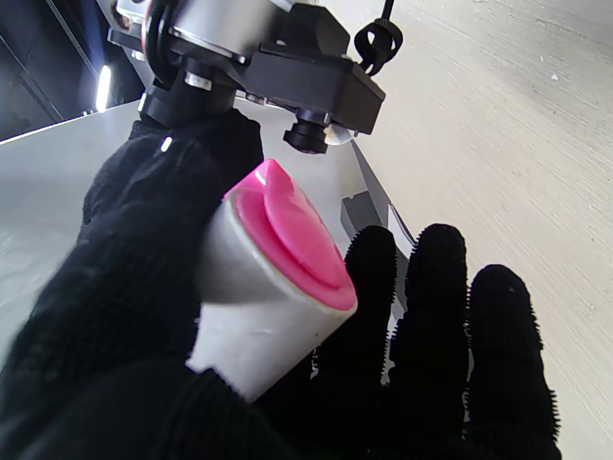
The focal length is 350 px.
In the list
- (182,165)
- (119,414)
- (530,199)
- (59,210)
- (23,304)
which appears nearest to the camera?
(119,414)

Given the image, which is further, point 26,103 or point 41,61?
point 41,61

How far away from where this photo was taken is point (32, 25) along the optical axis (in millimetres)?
4426

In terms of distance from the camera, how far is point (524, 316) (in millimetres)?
103

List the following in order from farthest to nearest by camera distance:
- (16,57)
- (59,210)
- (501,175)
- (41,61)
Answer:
(41,61) → (16,57) → (59,210) → (501,175)

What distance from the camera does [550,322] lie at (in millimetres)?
304

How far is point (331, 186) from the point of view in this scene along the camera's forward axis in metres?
0.833

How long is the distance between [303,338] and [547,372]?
36.1 centimetres

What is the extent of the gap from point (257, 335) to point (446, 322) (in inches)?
2.48

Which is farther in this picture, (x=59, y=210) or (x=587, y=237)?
(x=59, y=210)

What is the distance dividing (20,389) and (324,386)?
0.241 feet

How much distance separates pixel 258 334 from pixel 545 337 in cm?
34.3

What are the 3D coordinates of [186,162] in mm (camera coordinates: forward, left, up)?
(84, 28, 16)

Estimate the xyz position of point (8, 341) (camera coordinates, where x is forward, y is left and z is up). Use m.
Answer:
(0.594, 0.505, -0.189)

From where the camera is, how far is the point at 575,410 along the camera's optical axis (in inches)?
11.96

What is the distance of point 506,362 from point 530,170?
235mm

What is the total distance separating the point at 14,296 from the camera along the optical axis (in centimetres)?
66.0

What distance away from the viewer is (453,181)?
404 mm

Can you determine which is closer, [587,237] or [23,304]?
[587,237]

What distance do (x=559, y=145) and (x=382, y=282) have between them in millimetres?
212

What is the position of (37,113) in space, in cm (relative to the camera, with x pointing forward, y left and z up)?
(429.5, 324.1, 140.2)

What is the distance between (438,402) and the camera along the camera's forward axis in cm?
9.5

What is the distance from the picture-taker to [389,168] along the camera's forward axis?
607mm
